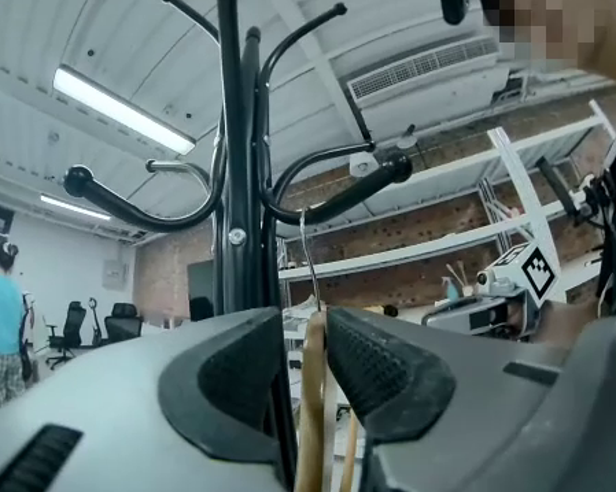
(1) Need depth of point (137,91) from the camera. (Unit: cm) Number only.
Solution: 110.8
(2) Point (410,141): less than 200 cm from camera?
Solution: Yes.
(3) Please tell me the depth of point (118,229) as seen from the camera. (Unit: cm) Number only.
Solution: 352.6
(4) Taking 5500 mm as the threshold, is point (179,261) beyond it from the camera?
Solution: No.
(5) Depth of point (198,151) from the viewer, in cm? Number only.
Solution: 204.3
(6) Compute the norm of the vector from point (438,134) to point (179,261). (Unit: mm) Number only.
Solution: 4091
